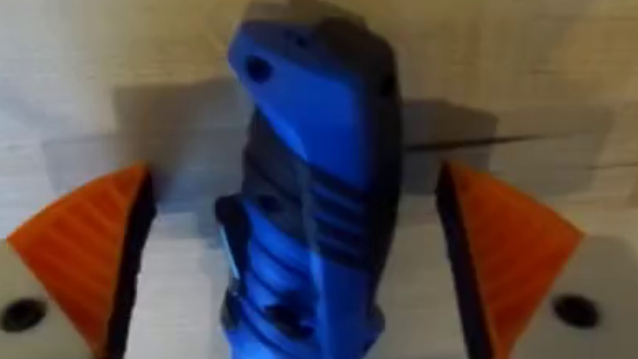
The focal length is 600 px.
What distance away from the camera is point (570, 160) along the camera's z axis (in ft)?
0.703

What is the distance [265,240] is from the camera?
0.186 m

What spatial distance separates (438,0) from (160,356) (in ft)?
0.588

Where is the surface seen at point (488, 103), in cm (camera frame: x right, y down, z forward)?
(5.5, -2.5, 19.6)

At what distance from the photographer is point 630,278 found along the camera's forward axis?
131 millimetres

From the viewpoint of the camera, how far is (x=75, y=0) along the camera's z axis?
0.523ft

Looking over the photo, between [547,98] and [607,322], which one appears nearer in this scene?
[607,322]

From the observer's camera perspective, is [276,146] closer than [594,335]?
No

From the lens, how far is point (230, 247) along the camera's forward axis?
0.194m

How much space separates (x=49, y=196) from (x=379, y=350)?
15.1 centimetres

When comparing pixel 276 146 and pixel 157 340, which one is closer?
pixel 276 146

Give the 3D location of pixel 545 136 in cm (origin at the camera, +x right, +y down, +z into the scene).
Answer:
(7.7, -1.5, 20.7)

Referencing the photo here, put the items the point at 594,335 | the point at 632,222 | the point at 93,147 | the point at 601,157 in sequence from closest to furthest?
the point at 594,335
the point at 93,147
the point at 601,157
the point at 632,222

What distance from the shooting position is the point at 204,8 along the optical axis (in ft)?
0.543

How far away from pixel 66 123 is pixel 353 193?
9.1 cm

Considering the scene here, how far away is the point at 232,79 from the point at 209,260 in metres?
0.076

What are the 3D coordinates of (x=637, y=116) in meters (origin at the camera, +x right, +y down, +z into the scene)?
(0.107, -0.021, 0.207)

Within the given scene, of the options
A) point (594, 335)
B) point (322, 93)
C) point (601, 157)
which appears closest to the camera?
point (594, 335)

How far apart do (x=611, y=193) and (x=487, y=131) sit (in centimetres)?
6.0

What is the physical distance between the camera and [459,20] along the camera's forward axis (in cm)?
17.8

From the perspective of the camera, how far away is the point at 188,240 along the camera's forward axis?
0.705ft

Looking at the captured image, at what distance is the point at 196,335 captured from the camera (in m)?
0.245

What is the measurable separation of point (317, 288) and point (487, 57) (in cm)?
8.8
